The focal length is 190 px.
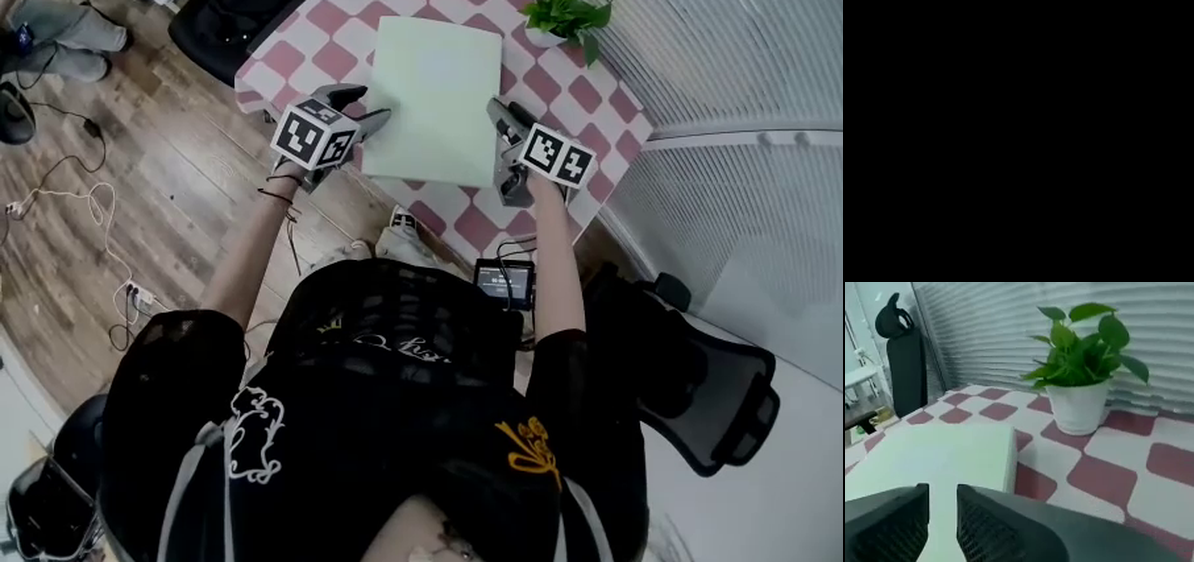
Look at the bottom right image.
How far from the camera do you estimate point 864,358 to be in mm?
1471

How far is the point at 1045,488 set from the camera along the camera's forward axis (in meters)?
0.272

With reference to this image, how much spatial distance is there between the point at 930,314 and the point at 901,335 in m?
0.182

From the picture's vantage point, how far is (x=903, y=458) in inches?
9.75

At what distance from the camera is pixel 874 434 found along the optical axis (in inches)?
17.04

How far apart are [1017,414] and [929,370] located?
623 millimetres

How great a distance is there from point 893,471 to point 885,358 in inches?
62.15

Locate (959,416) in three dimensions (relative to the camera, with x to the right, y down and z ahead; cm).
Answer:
(-14.8, -1.1, 47.0)

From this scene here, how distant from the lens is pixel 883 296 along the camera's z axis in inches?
30.97

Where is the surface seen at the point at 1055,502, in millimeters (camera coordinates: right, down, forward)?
(49, 100, 252)

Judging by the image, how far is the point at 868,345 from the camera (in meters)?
1.457

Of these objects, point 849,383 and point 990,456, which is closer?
point 990,456

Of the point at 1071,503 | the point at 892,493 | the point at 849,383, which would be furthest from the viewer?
the point at 849,383

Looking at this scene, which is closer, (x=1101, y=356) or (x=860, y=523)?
(x=860, y=523)

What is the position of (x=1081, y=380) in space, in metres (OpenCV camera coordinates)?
(0.094, -0.058, 0.295)

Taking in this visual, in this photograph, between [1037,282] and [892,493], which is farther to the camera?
[1037,282]

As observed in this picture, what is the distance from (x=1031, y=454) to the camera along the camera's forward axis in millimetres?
331

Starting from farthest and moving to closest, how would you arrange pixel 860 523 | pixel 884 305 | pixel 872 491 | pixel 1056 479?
1. pixel 884 305
2. pixel 1056 479
3. pixel 872 491
4. pixel 860 523

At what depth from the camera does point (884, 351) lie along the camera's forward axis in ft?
4.098

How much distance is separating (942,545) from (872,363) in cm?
216.2

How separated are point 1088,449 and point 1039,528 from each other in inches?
10.27

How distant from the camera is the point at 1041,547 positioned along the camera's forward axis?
7.2cm

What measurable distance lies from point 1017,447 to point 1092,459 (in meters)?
0.123
